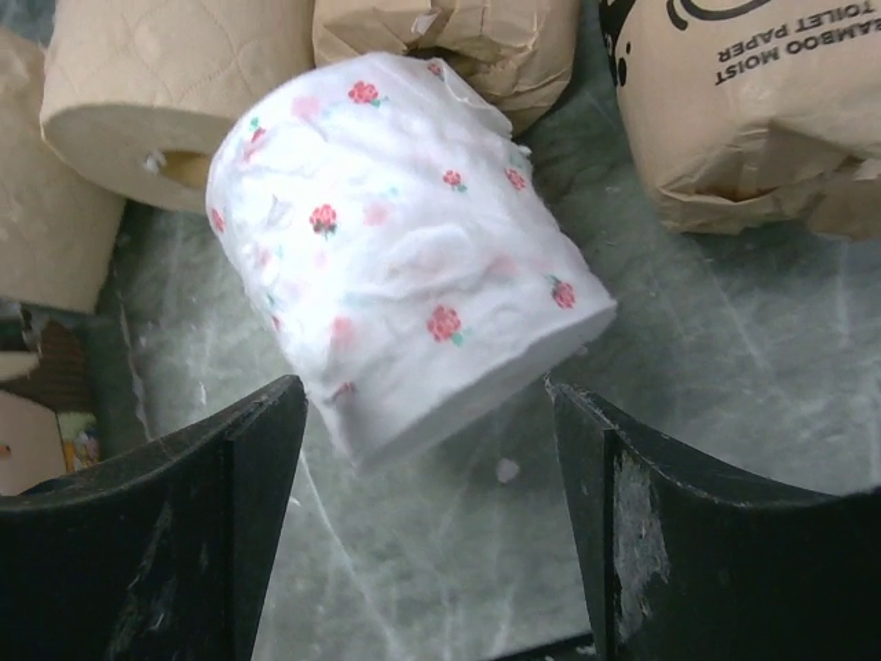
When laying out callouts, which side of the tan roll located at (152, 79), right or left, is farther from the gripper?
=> left
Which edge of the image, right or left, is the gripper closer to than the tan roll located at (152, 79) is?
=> right
